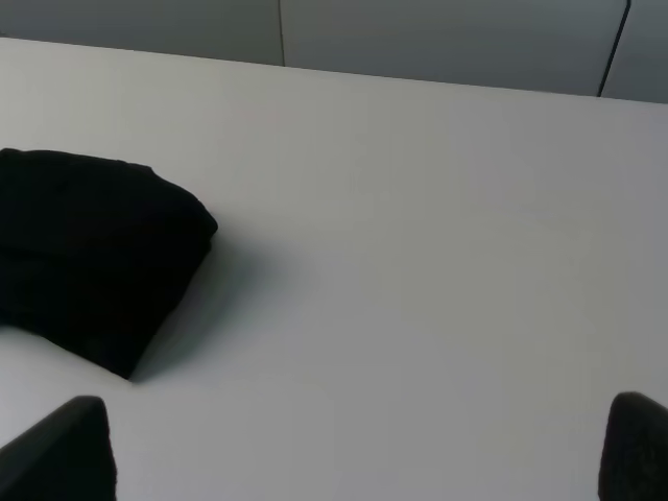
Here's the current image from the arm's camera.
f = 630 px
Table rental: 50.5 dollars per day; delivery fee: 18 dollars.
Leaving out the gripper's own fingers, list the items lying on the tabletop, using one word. Cloth
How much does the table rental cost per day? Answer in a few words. 50.5 dollars
How do the point at pixel <89, 252> and pixel <175, 57> compare, which is closer to the camera? the point at pixel <89, 252>
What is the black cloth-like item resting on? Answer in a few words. On the white table
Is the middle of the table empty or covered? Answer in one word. Empty
